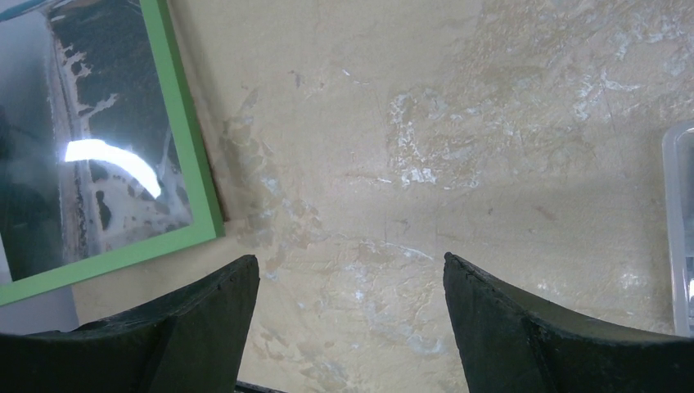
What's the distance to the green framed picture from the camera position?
roughly 0.417 metres

